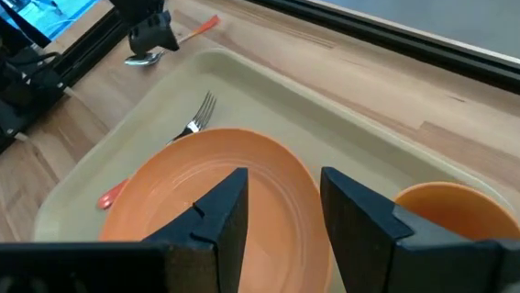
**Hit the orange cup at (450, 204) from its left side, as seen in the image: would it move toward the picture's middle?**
No.

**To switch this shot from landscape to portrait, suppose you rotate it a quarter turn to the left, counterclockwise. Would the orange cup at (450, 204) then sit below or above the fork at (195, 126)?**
Above.

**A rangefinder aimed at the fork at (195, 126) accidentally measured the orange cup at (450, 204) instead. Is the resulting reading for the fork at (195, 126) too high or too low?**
Too low.

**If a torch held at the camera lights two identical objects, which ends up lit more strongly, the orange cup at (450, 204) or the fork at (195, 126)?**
The orange cup.

